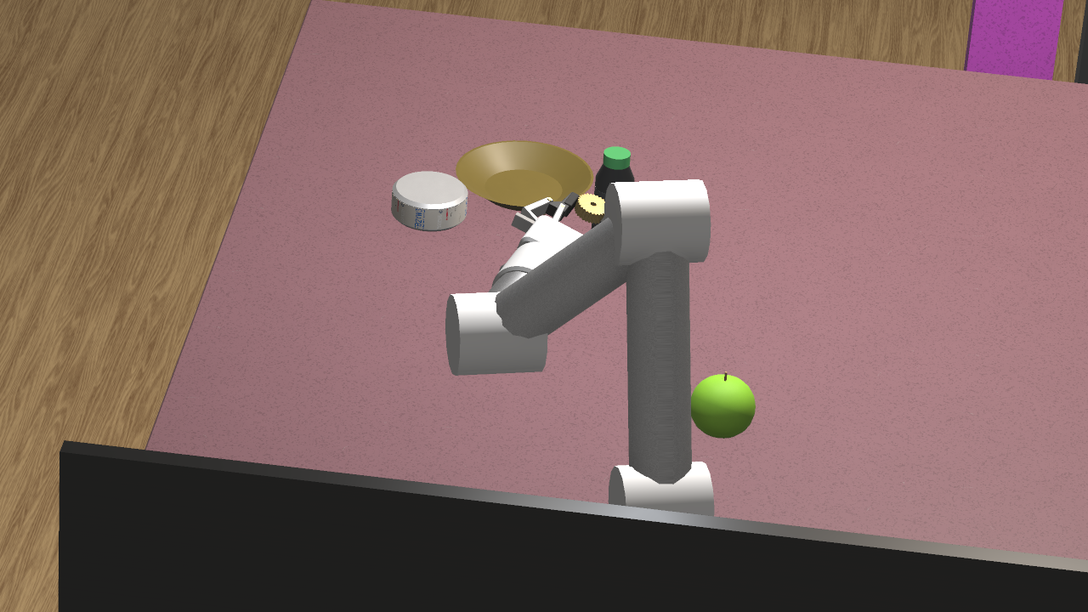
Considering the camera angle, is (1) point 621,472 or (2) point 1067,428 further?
(2) point 1067,428

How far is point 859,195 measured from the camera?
477.4 cm

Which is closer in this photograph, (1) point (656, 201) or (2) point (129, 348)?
(1) point (656, 201)

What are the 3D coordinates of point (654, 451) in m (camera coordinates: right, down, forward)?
(0.106, 0.139, 3.958)

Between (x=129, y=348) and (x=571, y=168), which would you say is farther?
(x=129, y=348)

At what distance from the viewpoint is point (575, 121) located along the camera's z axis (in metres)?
4.887

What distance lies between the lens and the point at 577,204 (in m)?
4.243

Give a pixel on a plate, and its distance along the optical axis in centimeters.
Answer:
(523, 172), 475.9 centimeters

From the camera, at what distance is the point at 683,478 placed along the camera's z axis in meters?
3.968

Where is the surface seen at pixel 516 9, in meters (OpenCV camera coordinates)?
(-0.047, -0.499, 6.974)

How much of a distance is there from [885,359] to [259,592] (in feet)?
2.998

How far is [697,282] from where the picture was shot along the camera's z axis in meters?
4.575

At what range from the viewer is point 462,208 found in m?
4.640

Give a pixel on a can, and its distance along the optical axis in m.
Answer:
(429, 201), 4.623 m

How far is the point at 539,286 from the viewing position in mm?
3988

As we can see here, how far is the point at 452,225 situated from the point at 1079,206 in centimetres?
73.7

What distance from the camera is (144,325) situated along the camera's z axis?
600.3 cm

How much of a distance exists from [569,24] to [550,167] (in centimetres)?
219.9

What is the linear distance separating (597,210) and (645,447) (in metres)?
0.367
